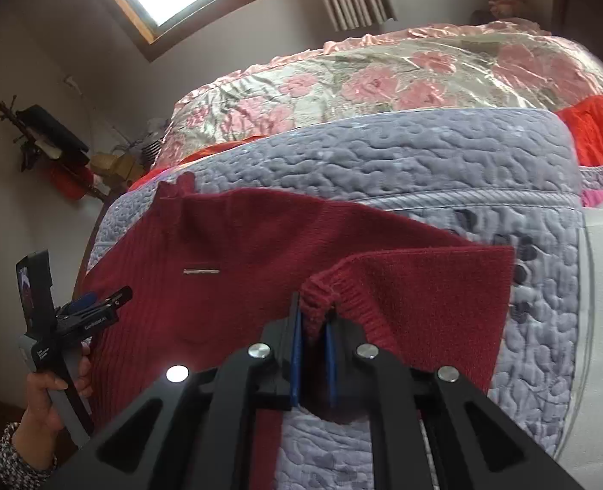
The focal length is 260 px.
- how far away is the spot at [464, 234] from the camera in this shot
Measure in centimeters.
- Somewhere near 20.2cm.
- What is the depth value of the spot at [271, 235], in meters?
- That's 0.291m.
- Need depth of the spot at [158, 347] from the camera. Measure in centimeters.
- Close to 33.8cm.
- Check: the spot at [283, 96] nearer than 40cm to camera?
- no
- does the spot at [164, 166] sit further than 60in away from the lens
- no
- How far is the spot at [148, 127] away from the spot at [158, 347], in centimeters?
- About 230.3cm, straight-line.
